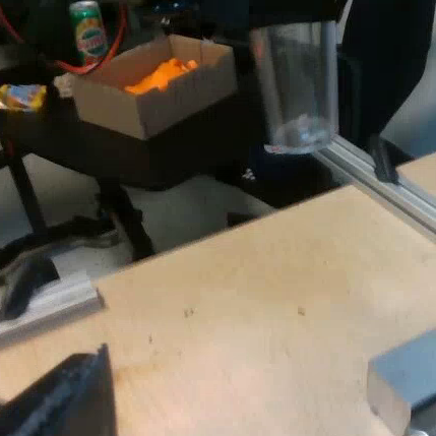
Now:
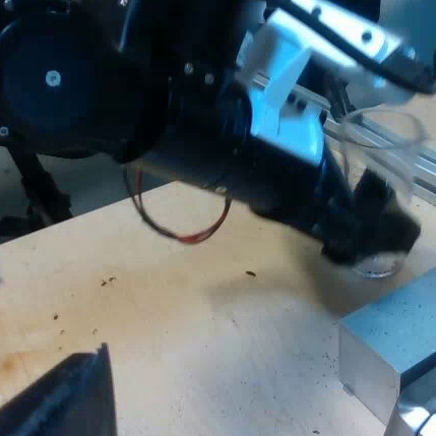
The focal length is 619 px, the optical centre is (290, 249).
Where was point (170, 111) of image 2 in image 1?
moved
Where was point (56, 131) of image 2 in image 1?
moved
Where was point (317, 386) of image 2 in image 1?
[350, 408]
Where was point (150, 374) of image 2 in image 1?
[223, 391]
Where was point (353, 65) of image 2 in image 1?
moved
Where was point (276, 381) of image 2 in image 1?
[319, 402]
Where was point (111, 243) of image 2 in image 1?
[191, 280]
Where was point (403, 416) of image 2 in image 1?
out of view
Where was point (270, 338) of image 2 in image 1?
[315, 368]
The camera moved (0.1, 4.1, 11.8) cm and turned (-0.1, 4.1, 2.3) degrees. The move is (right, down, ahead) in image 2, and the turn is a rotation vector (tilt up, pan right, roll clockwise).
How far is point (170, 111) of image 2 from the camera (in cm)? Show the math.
In image 1: it moved, so can't triangulate
Depth ≈ 25.2 cm
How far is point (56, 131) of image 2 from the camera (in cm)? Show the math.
In image 1: it moved, so can't triangulate
Depth ≈ 22.2 cm
